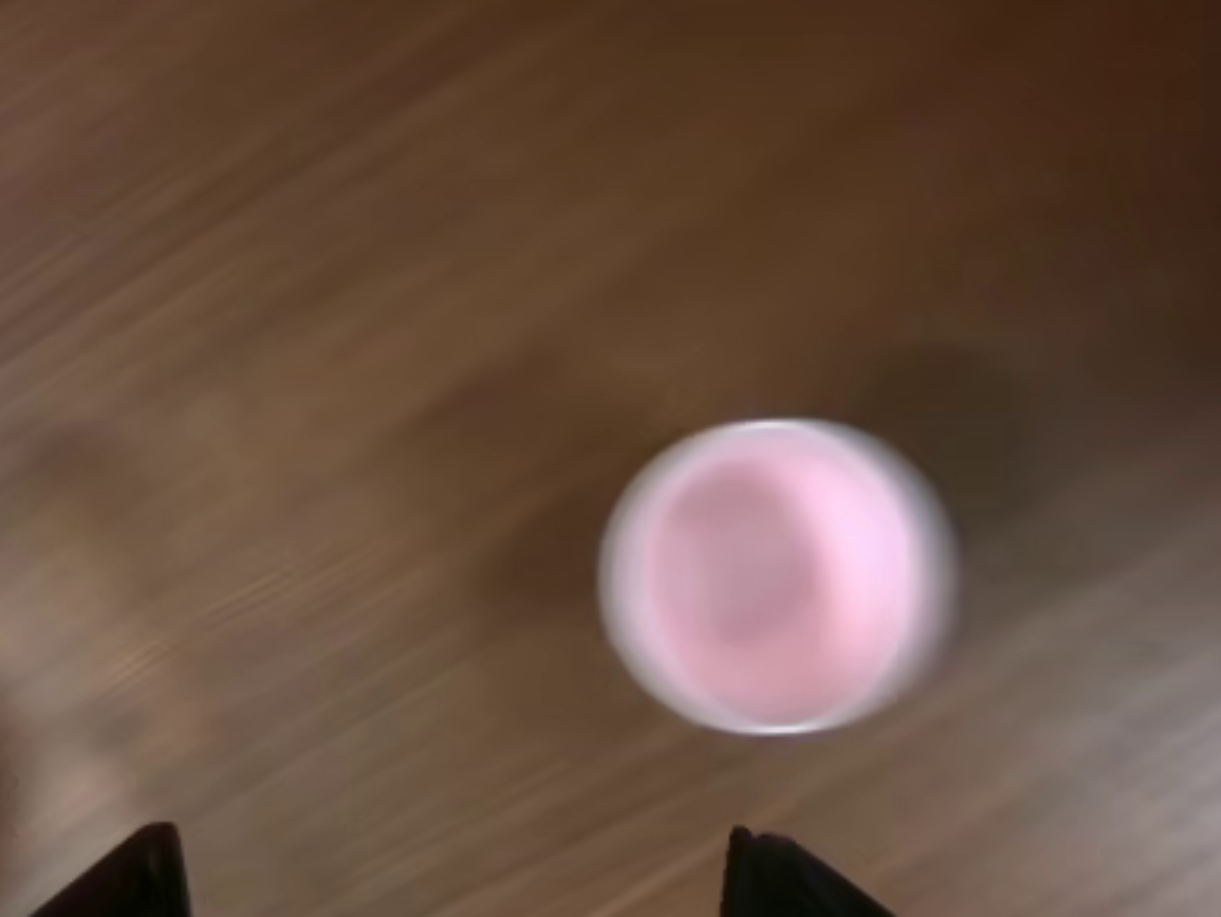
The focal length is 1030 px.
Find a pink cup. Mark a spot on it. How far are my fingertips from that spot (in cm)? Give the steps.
Where the fingertips would meet: at (480, 875), depth: about 9.5 cm
Pink cup: at (778, 569), depth: about 29.1 cm
Ahead = object depth - fingertip depth = 29.1 - 9.5 = 19.6 cm
Right of the fingertips: about 8.4 cm
Down from the fingertips: about -1.5 cm
Total distance = sqrt(ahead^2 + right^2 + down^2) = sqrt(19.6^2 + 8.4^2 + (-1.5)^2) = 21.4 cm
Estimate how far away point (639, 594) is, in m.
0.267
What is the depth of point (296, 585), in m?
0.350
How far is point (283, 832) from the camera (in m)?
0.348
